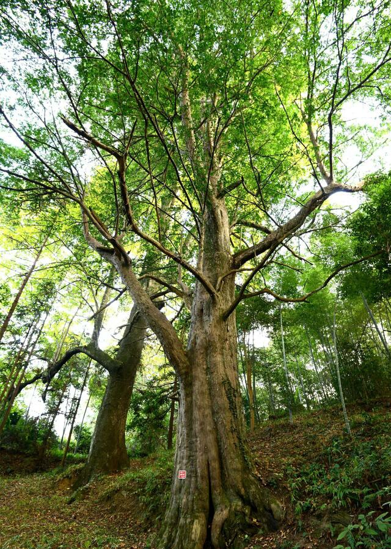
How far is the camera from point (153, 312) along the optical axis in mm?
3455

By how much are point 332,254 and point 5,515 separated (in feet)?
30.8

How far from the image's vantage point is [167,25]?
3.12 metres

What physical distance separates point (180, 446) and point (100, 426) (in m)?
4.28

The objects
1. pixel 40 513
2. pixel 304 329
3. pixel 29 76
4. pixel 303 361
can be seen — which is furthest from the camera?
pixel 303 361

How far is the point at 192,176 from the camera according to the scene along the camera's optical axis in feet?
15.9

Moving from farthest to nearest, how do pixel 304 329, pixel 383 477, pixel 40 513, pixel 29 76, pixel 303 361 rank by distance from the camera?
pixel 303 361
pixel 304 329
pixel 40 513
pixel 29 76
pixel 383 477

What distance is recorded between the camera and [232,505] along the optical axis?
9.12ft

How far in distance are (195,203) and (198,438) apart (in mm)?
5918

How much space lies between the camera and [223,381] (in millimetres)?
3510

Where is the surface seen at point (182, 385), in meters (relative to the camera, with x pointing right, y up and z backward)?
(-0.16, -1.45, -3.49)

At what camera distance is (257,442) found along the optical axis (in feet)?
22.5

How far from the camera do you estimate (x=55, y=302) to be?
10.6 meters

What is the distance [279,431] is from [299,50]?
8837 millimetres

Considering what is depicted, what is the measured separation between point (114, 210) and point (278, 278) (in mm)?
5750

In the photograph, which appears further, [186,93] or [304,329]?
[304,329]

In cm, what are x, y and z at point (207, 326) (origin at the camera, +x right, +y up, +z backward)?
(18, -77, -392)

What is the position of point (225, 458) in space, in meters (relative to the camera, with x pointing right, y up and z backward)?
(0.35, -2.14, -3.08)

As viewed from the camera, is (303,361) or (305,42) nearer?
(305,42)

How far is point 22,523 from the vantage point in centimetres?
413

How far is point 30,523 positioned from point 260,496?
3784 mm

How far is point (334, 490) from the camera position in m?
2.68
